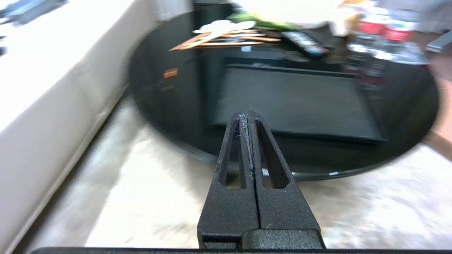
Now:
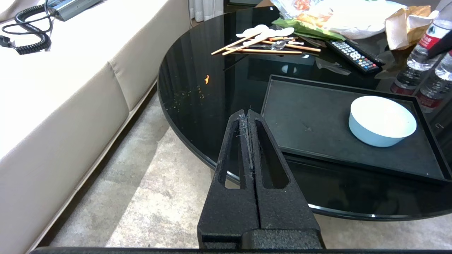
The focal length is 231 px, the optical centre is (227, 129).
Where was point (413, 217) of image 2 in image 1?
[359, 171]
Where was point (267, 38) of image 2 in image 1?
[228, 32]
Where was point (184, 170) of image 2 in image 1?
[162, 165]
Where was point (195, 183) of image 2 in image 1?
[173, 177]
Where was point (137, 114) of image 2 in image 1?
[109, 116]
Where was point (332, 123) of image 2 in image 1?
[289, 102]
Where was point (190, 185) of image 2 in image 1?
[168, 179]
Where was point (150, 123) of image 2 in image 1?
[123, 124]
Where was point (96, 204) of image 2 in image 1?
[73, 207]
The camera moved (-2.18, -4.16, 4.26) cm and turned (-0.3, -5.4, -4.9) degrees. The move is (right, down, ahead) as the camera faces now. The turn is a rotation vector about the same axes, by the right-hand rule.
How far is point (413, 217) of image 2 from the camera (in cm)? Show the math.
In image 1: (359, 171)
Lens distortion: small
Corrected for the turn = (359, 171) rotated by (0.3, 5.4, 4.9) degrees = (385, 185)
Parallax in y = 185 - 217 = -32 px
Pixels from centre = 185 - 129 = 56 px
Depth = (focal length * move down - pixels from centre * move ahead) / parallax = (231 * (-4.16) - 56 * 4.26) / (-32) = (-960.96 - 238.56) / (-32) = -1199.52 / (-32) = 37.5 cm
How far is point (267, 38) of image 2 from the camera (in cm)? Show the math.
In image 1: (228, 32)
Lens distortion: small
Corrected for the turn = (228, 32) rotated by (0.3, 5.4, 4.9) degrees = (258, 31)
Parallax in x = 258 - 267 = -9 px, too small to triangulate
Depth by eye ~ 81.4 cm
